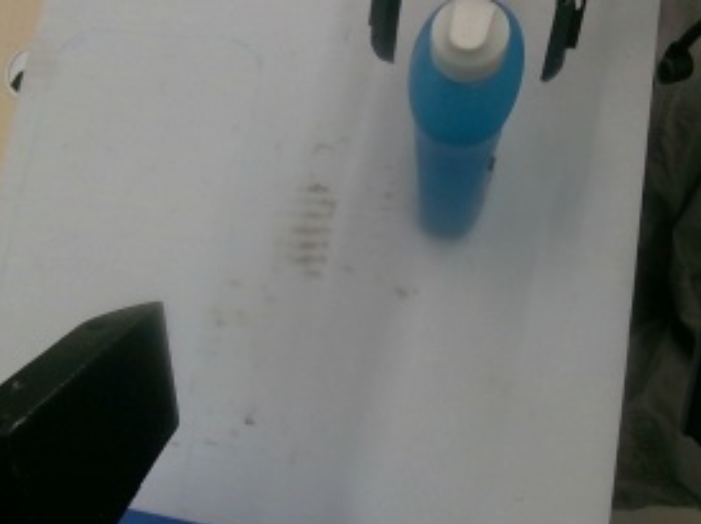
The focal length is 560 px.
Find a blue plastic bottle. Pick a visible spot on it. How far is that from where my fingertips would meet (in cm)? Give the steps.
Where the fingertips would meet: at (418, 344), depth ≈ 11.4 cm
Blue plastic bottle: at (472, 49), depth ≈ 22.2 cm
Forward = object depth - fingertip depth = 22.2 - 11.4 = 10.8 cm
Right of the fingertips ≈ 3.1 cm
Down from the fingertips ≈ -11.1 cm
Distance = √(forward² + right² + down²) = √(10.8² + 3.1² + (-11.1)²) = 15.8 cm
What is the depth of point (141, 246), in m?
0.433
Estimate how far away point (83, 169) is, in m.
0.448
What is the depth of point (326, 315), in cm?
41.1
